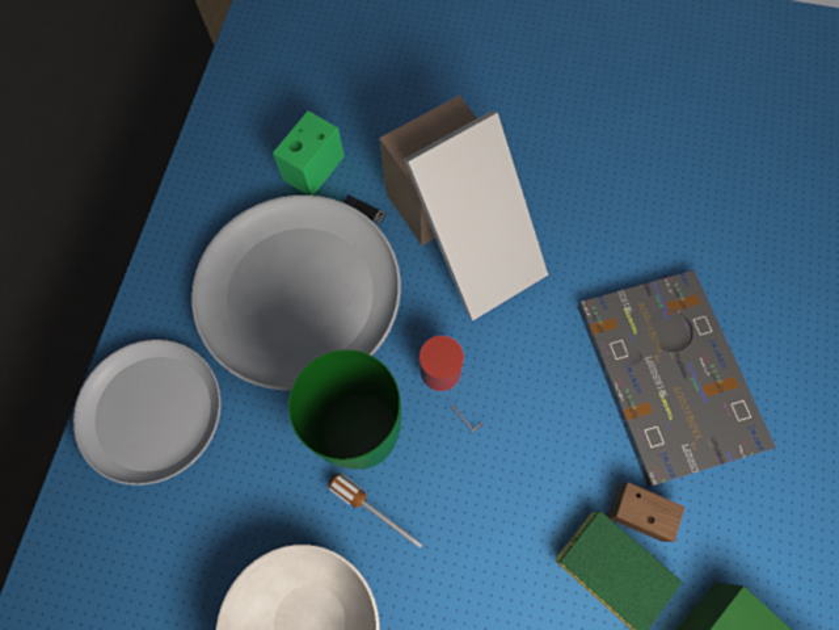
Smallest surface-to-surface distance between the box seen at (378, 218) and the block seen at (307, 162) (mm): 37
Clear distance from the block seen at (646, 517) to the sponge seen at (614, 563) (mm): 5
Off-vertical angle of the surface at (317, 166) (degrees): 1
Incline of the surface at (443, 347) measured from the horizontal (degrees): 0
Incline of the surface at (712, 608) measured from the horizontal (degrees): 90
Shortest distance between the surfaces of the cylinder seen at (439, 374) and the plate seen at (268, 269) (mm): 47
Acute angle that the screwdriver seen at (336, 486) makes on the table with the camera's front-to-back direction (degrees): 53
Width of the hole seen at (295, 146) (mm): 16
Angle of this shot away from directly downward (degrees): 19
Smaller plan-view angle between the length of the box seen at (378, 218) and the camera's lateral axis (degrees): 28
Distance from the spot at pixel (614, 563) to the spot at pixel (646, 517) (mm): 56
